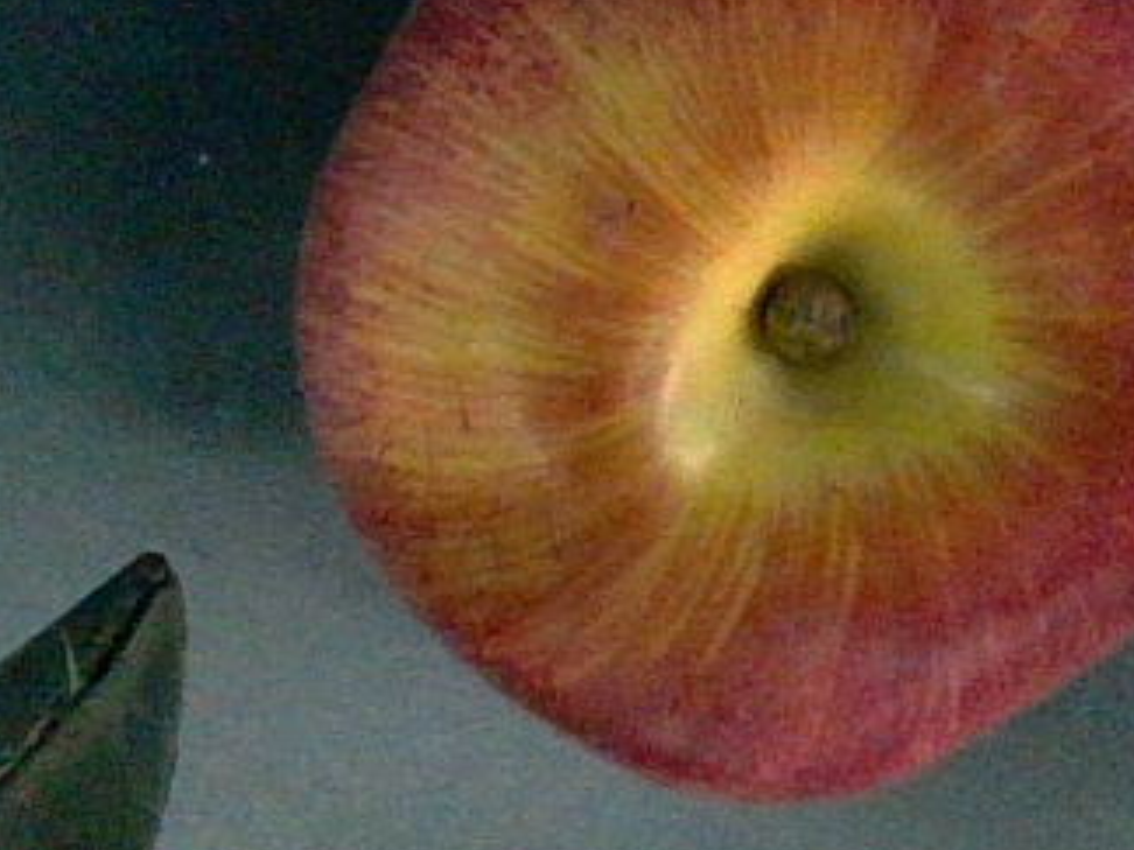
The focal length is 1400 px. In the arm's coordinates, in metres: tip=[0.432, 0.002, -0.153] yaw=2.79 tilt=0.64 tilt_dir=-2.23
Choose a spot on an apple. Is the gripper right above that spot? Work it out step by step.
Apple: at (796, 306)
Spot straight below the gripper: (750, 615)
Offset right in the image: about 0.000 m
Offset up in the image: about 0.022 m
Image right, in the arm's axes = (cos(yaw), sin(yaw)) = (cos(2.79), sin(2.79)) = (-0.939, 0.344)
Image up, in the arm's axes = (-sin(yaw), cos(yaw)) = (-0.344, -0.939)
Move = offset right * image right + offset up * image up = 0.000 * (-0.939, 0.344) + 0.022 * (-0.344, -0.939) = (-0.008, -0.021) m
New position = tip + move = (0.432, 0.002) + (-0.008, -0.021) = (0.424, -0.019) m
Distance to move = sqrt((-0.008)^2 + (-0.021)^2) = 0.022 m
Lined up (within 0.02 m)? 0.022 >= 0.02, so no
